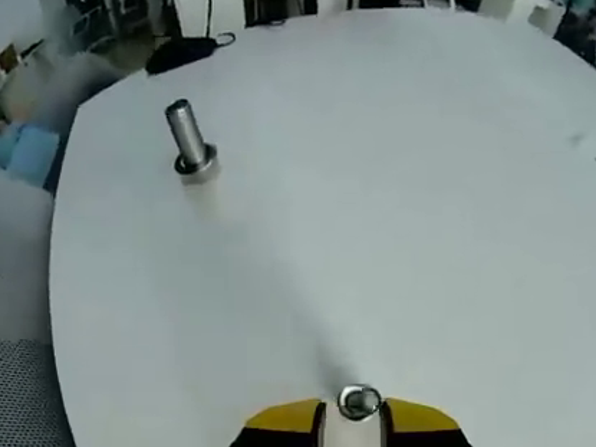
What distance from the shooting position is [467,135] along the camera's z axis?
0.812 feet

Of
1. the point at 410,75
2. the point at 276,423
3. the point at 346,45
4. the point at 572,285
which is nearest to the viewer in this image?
the point at 276,423

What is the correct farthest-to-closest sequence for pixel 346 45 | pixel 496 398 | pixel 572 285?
1. pixel 346 45
2. pixel 572 285
3. pixel 496 398

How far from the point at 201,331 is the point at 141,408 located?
0.215 ft

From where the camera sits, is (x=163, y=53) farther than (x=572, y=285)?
Yes

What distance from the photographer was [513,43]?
433mm

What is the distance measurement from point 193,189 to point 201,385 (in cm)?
14.6

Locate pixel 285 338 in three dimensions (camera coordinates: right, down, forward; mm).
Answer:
(-8, 63, 160)

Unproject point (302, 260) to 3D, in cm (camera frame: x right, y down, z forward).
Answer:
(0.3, 2.3, 18.7)

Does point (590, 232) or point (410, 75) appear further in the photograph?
point (410, 75)

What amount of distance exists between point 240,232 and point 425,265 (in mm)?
123

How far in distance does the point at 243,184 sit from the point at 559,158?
320mm

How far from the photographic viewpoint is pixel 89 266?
202mm

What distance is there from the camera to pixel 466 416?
0.402 feet

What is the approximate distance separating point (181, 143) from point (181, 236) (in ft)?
0.221

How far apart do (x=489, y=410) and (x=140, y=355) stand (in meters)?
0.214

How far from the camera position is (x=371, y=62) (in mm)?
332

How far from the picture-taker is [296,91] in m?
0.297

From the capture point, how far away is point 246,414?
0.138 metres

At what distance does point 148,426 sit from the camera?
0.135 metres

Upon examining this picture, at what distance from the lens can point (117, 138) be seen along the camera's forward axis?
0.295 metres

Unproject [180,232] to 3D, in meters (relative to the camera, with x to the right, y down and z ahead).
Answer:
(-0.085, 0.004, 0.209)

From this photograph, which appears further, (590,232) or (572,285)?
(590,232)
